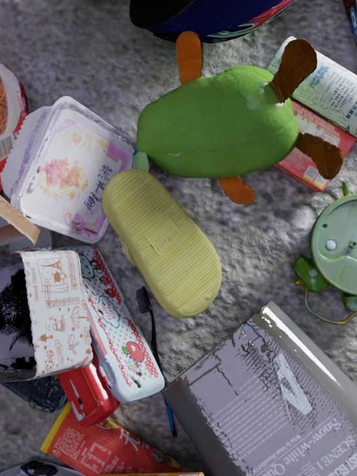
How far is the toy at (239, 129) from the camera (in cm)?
67.9
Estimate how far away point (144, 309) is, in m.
0.739
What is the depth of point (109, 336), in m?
0.666
